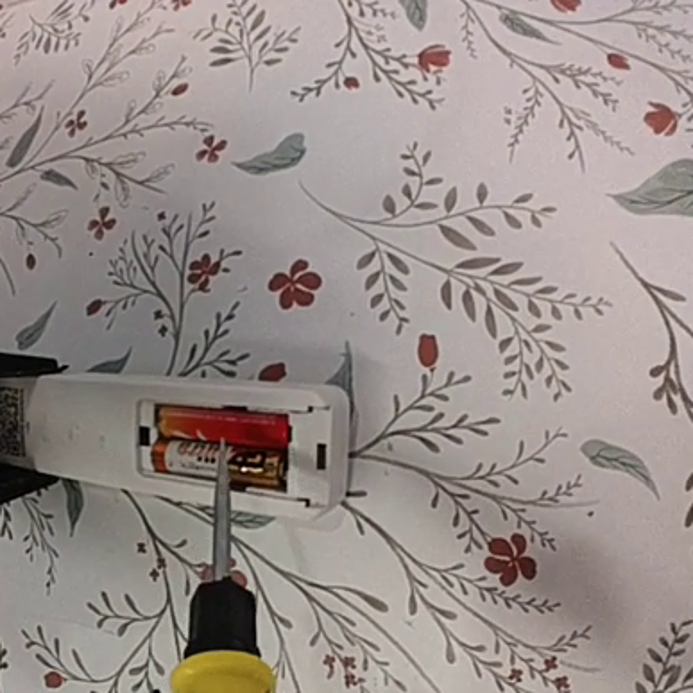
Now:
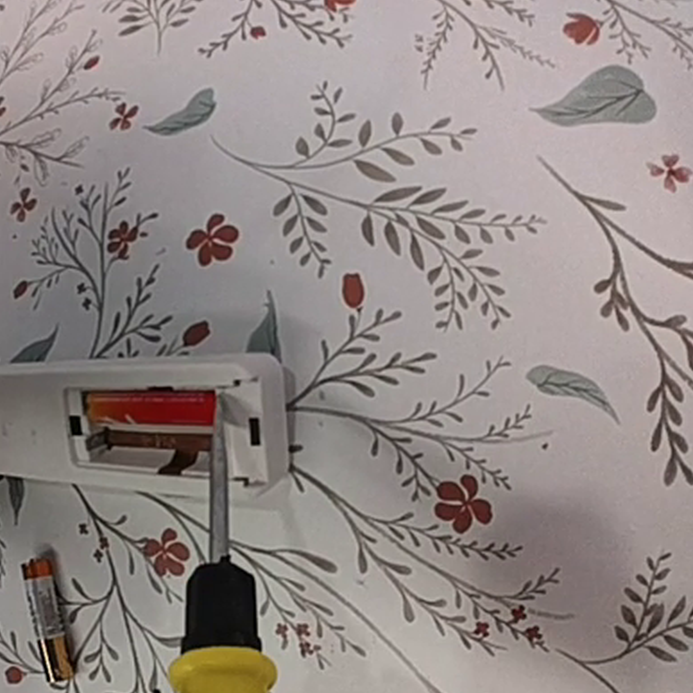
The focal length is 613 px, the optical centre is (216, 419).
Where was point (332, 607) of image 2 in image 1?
[379, 644]
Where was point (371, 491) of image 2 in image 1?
[427, 540]
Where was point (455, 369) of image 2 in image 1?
[516, 435]
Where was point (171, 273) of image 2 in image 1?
[251, 311]
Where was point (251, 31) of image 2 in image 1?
[345, 81]
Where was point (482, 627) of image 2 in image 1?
[516, 673]
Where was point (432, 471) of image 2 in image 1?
[486, 527]
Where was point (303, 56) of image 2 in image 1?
[395, 113]
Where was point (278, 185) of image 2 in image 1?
[363, 239]
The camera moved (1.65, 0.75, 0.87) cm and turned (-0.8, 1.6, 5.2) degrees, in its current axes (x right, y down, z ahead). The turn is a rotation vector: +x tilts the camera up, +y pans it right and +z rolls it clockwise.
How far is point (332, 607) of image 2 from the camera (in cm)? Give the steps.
In image 1: (379, 644)
Lens distortion: too large to triangulate
Depth ~ 15.5 cm
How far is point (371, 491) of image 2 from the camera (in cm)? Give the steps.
In image 1: (427, 540)
Lens distortion: too large to triangulate
Depth ~ 15.2 cm
